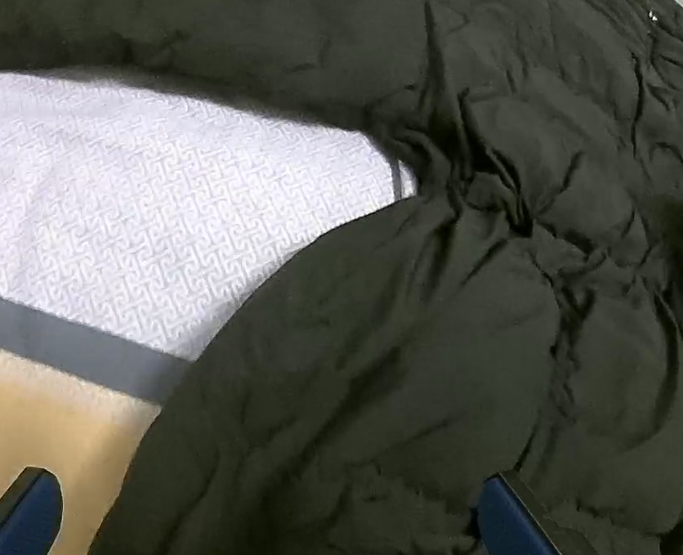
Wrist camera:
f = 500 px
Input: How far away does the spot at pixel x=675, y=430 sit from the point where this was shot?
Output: approx. 20 centimetres
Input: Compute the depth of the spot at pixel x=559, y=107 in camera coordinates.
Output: approx. 30 centimetres
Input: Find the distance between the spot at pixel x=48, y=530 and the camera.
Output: approx. 8 centimetres
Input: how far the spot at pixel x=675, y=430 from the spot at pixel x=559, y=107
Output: approx. 21 centimetres
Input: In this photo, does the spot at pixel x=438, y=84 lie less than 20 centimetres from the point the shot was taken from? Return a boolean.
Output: false
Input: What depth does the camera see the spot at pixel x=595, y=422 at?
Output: approx. 19 centimetres
